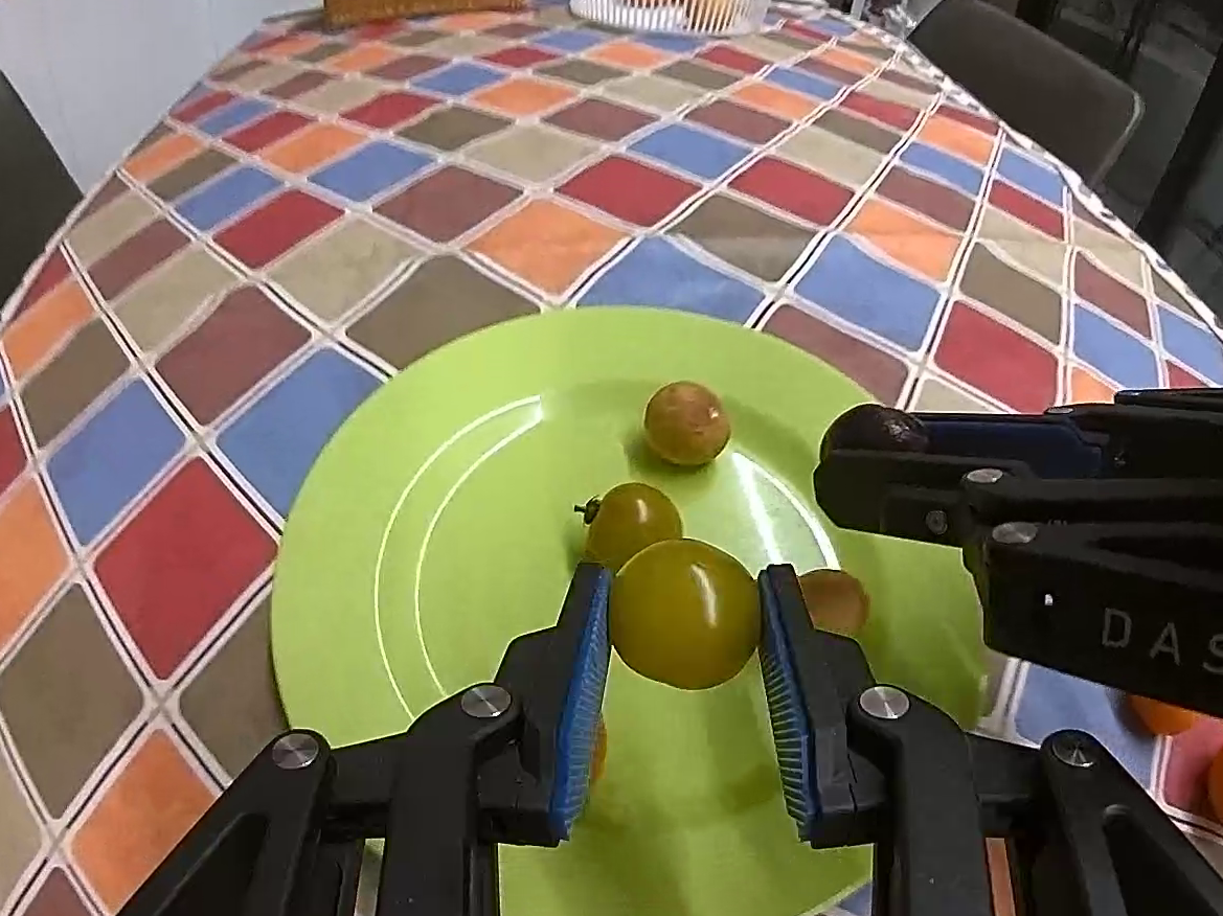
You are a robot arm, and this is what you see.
- If this photo were rotated 180 degrees, which would then sit nearer the bottom edge, the yellow-green round fruit near (684, 613) or the dark purple-brown round fruit near (885, 429)?
- the dark purple-brown round fruit
- In a frame centered on the yellow-green round fruit near (684, 613) with image x pointing right, is the x coordinate of the dark purple-brown round fruit near (885, 429) positive or negative?
- positive
- In a right-to-left scan of the image, is the small brownish fruit near (837, 601) met after or before the midpoint?
- before
